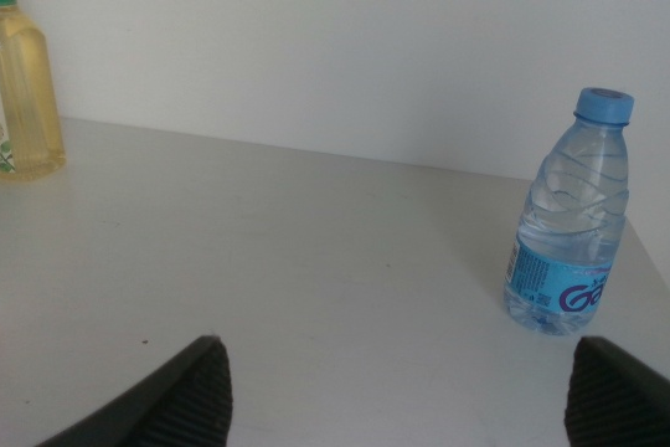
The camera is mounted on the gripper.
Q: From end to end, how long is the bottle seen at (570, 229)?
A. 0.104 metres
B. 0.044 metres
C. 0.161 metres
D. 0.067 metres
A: C.
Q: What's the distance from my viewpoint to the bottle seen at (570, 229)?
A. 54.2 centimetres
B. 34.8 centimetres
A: B.
